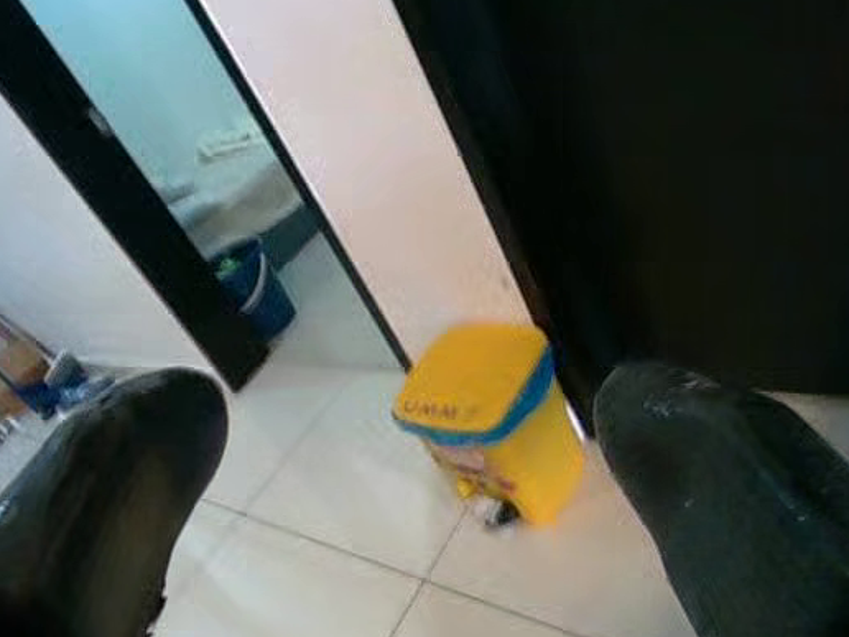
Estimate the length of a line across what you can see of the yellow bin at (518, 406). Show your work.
Physical size ≈ 19.6 cm
Edge pixels: (453, 468), (554, 374)
Apparent size = √((554 - 453)² + (468 - 374)²) = 138 px
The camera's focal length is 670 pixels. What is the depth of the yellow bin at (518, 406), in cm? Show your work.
Depth = focal length × physical size / apparent size = 670 × 19.6 / 138 = 95.2 cm
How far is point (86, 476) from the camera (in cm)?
6.8
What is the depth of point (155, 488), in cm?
7.9
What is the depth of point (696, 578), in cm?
7.9
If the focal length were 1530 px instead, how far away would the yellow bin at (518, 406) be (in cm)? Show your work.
Depth = focal length × physical size / apparent size = 1530 × 19.6 / 138 = 217.3 cm
